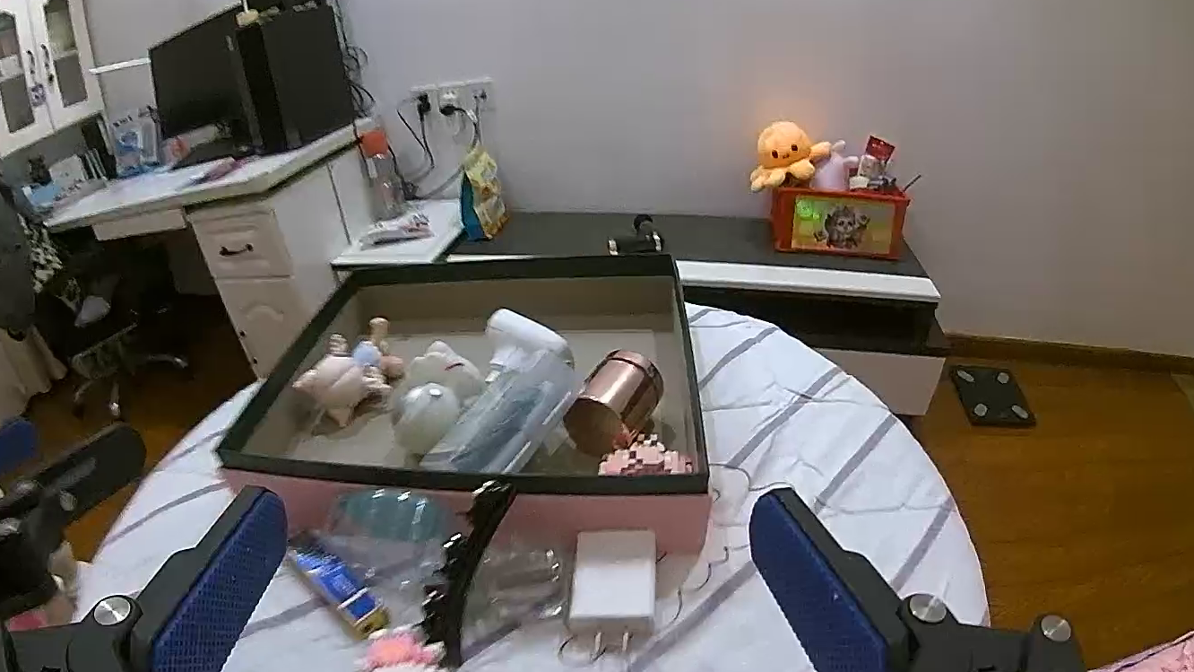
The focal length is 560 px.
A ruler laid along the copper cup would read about 6.7 centimetres.
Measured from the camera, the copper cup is 31.8 centimetres away.
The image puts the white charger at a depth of 23.8 centimetres.
